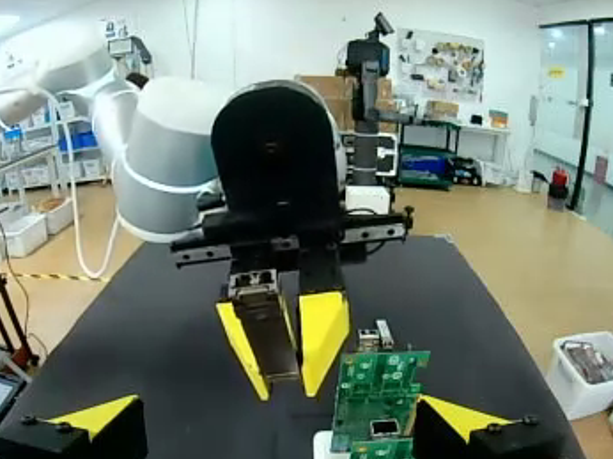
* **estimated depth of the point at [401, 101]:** 4133 mm
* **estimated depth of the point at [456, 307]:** 557 mm
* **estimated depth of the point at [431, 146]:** 4077 mm
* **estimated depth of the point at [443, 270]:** 670 mm
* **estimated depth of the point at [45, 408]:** 326 mm
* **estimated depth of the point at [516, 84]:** 3939 mm
